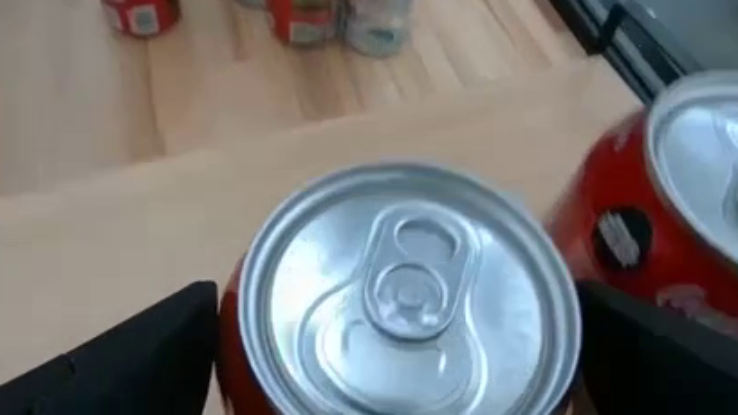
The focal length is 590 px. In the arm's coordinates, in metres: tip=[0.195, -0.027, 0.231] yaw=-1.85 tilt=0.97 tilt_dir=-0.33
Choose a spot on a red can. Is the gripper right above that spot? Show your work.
Red can: pixel (403, 325)
Spot straight below the gripper: (402, 303)
Offset right in the picture ≈ -0.003 m
Offset up in the picture ≈ -0.012 m
Picture right, in the arm's axes = (cos(yaw), sin(yaw)) = (cos(-1.85), sin(-1.85)) = (-0.276, -0.961)
Picture up, in the arm's axes = (-sin(yaw), cos(yaw)) = (0.961, -0.276)
Move = offset right × picture right + offset up × picture up = -0.003 × (-0.276, -0.961) + (-0.012) × (0.961, -0.276) = (-0.011, 0.006) m
Goal = tip + move = (0.195, -0.027) + (-0.011, 0.006) = (0.184, -0.021) m
Length of the move = √((-0.011)² + 0.006²) = 0.013 m
Lined up (within 0.02 m)? 0.013 < 0.02, so yes
